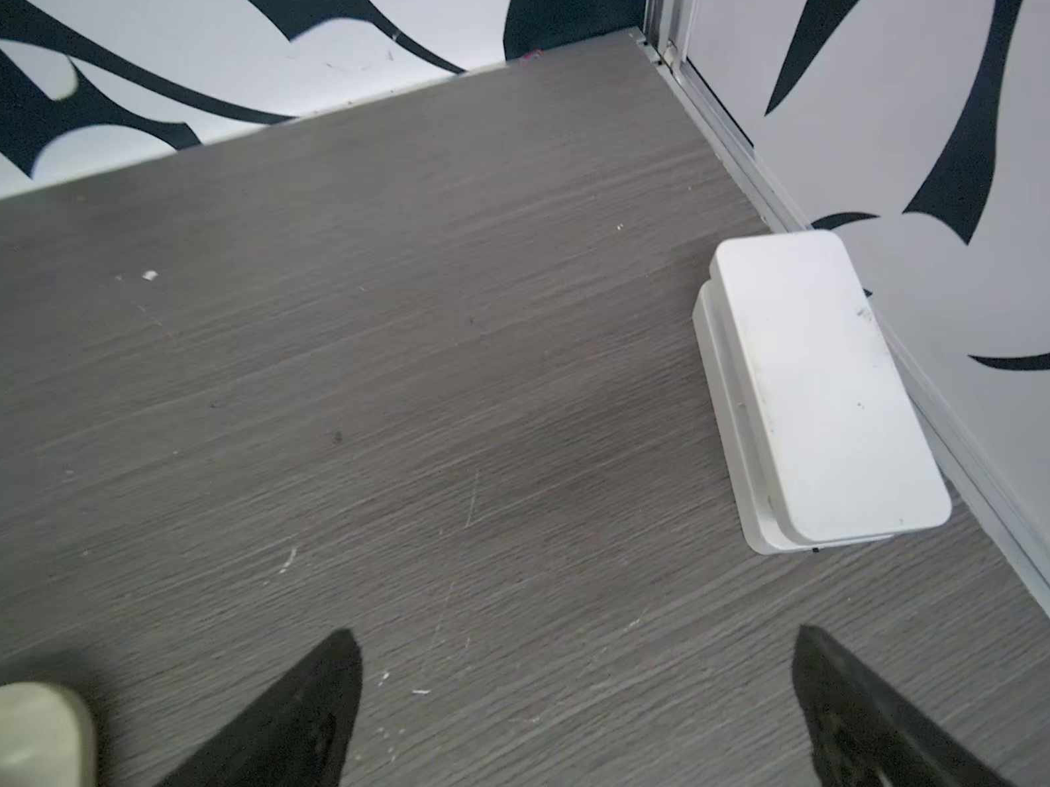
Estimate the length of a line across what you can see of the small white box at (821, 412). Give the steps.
Actual size ≈ 14.7 cm
Opposite edges: (779, 234), (853, 542)
Apparent size = sqrt((853 - 779)^2 + (542 - 234)^2) = 317 px
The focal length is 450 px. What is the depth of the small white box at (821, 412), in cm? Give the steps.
Depth = focal length * actual size / apparent size = 450 * 14.7 / 317 = 20.9 cm
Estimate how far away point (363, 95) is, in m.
0.384
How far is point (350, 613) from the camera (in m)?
0.214
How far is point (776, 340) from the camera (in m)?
0.213
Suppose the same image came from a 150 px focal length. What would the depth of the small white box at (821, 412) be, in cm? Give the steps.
Depth = focal length * actual size / apparent size = 150 * 14.7 / 317 = 7.0 cm
